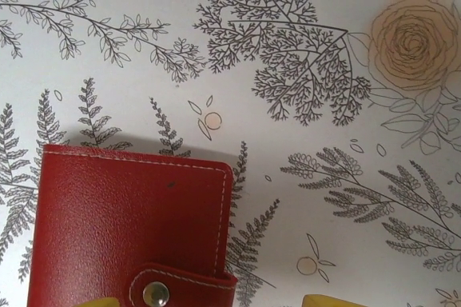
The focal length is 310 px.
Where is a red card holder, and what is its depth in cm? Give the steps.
Position in the image: (131, 225)
Edges: (32, 258), (236, 279)
Span in pixels = sqrt((236 - 32)^2 + (279 - 258)^2) = 205 px
Real span ≈ 7.9 cm
Depth = focal length * real span / span in pixels = 310 * 7.9 / 205 = 11.9 cm
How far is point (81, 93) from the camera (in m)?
0.134
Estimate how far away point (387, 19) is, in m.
0.130
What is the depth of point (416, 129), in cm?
13.0
